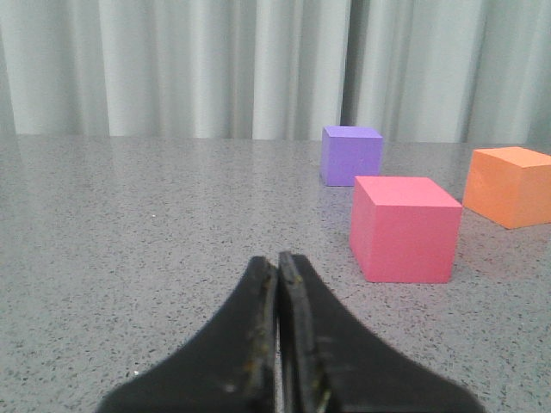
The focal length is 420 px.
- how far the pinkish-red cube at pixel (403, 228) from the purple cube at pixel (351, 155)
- 20.5 centimeters
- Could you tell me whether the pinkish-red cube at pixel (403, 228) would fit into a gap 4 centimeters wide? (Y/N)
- N
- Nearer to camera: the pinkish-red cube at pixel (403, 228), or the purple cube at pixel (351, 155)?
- the pinkish-red cube
